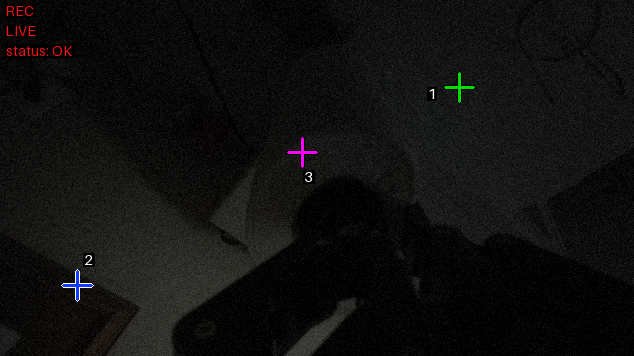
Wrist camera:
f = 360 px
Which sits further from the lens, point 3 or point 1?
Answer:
Point 1
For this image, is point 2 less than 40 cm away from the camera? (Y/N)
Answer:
N
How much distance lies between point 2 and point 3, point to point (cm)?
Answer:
About 58.2 cm
